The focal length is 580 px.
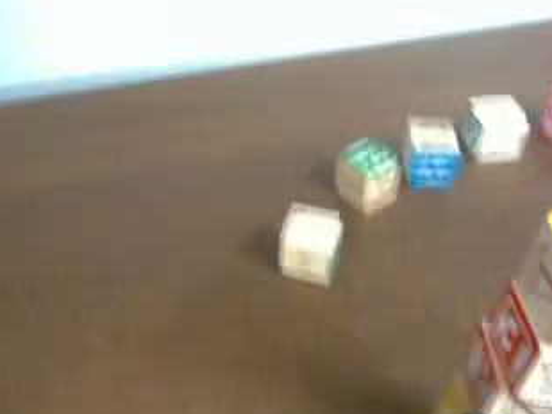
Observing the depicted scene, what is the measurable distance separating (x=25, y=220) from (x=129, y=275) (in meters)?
0.106

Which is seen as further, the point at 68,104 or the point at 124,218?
the point at 68,104

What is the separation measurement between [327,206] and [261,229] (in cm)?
5.2

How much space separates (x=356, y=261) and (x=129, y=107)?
266 millimetres

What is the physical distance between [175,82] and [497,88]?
283 millimetres

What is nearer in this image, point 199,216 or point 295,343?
point 295,343

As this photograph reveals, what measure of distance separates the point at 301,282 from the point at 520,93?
0.937 ft

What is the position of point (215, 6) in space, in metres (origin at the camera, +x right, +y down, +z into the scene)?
(-0.058, -0.185, 0.546)

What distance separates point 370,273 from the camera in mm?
379

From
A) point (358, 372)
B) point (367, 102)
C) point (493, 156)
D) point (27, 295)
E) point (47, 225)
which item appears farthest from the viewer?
point (367, 102)

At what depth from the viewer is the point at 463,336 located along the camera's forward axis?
13.59 inches

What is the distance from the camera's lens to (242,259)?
386 mm

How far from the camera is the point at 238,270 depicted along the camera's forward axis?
379 millimetres

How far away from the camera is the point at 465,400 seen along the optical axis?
0.252 m

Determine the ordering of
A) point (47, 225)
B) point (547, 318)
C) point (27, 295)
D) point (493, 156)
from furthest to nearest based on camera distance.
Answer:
point (493, 156) > point (47, 225) > point (27, 295) > point (547, 318)

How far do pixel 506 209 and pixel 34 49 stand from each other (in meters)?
0.421

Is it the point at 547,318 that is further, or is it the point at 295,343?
the point at 295,343

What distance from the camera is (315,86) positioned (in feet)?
1.807

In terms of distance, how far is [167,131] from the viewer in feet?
1.639

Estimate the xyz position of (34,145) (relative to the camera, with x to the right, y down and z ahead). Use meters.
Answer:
(-0.211, -0.055, 0.486)

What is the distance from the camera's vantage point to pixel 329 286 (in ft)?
1.215

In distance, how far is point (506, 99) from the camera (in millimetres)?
527

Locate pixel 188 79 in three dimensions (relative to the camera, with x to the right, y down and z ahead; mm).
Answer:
(-86, -123, 564)
